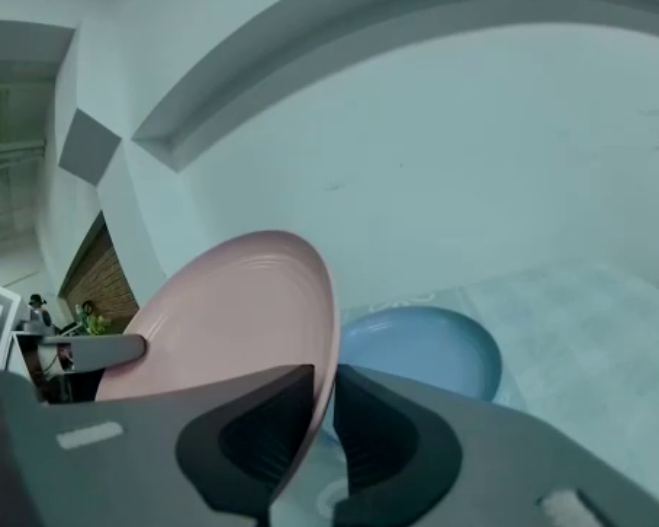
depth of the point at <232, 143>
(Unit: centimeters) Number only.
59.7

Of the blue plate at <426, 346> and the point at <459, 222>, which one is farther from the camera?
point at <459, 222>

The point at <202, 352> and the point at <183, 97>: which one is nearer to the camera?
point at <202, 352>

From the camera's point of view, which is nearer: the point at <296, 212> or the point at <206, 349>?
point at <206, 349>

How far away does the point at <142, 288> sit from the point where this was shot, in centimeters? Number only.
72.0

